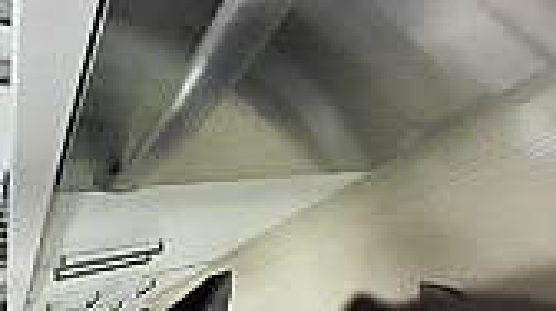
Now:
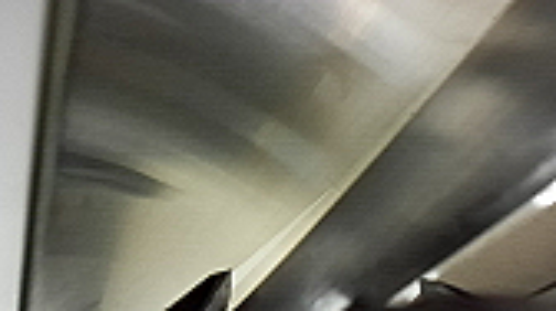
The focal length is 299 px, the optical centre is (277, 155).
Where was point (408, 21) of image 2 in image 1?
out of view
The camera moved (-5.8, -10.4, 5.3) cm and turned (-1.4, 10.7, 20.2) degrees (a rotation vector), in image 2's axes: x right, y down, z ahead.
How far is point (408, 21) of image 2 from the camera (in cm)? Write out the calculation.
Match in image 1: out of view, so can't triangulate
Estimated depth ≈ 20.0 cm
